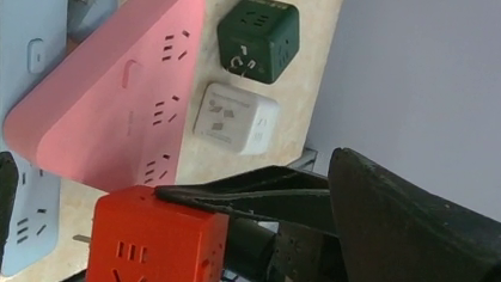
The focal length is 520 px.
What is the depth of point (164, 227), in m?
0.254
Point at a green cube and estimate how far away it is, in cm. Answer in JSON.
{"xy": [257, 37], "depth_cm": 45.3}
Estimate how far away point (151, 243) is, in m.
0.255
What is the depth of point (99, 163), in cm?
28.9
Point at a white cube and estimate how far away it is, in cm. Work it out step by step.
Pixel: (236, 117)
Edge pixels: (200, 108), (272, 132)
Size in pixels = sqrt((272 - 200)**2 + (132 - 108)**2) = 76 px
Actual size ~ 7.3 cm
Depth = focal length * actual size / size in pixels = 520 * 7.3 / 76 = 49.9 cm
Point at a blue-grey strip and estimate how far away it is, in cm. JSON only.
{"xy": [7, 44], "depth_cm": 25.5}
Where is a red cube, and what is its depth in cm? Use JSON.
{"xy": [157, 262], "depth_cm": 25.4}
